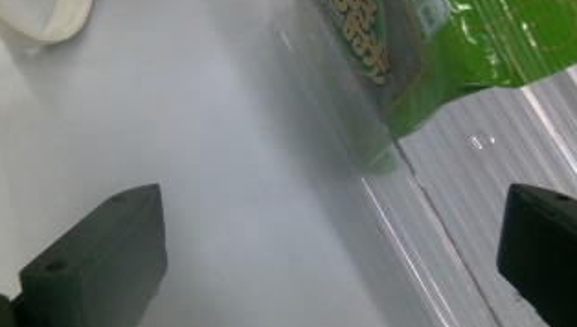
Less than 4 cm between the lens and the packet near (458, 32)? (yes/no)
no

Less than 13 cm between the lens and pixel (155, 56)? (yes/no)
no

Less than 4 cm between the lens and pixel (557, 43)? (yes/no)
no

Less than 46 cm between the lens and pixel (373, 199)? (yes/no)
yes

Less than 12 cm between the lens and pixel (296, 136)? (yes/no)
no

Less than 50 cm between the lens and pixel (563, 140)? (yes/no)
yes

